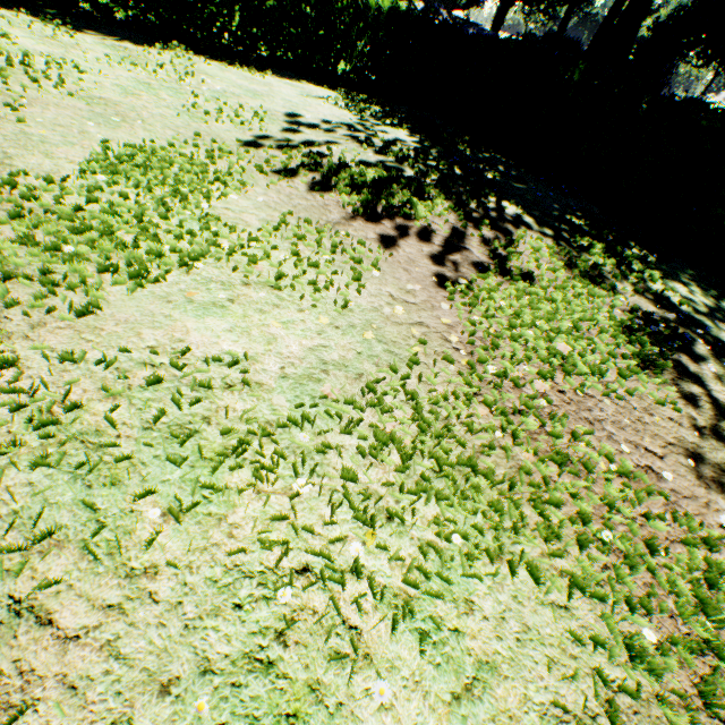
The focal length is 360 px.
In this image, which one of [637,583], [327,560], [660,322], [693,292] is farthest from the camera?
[693,292]

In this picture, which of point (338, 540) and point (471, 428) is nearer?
point (338, 540)

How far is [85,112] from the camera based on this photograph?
17.7 feet

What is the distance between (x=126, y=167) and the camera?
14.6ft

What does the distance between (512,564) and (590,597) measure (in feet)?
1.58

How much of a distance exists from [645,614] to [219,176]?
5.84 metres

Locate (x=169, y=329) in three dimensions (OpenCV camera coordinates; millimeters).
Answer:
(-1404, -243, 2635)

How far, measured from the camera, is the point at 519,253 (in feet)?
17.4

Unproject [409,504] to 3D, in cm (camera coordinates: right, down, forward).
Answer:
(28, 84, 215)

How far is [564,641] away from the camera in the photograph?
1854mm

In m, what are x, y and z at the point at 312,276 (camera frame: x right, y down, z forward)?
(-0.50, -0.86, 3.63)

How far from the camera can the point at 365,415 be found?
257cm

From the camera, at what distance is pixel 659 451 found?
3.07 metres

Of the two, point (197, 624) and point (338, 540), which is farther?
point (338, 540)

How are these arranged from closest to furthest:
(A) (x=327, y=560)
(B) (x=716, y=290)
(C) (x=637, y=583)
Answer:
(A) (x=327, y=560), (C) (x=637, y=583), (B) (x=716, y=290)

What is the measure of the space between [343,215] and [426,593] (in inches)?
176

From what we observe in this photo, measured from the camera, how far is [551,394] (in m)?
3.18

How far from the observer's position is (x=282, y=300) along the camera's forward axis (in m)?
3.25

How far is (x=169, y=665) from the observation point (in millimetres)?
1470

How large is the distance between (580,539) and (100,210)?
4.80 m

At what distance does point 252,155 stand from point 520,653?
6692mm

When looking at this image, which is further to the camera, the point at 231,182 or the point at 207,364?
the point at 231,182

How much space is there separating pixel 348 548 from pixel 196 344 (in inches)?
67.6
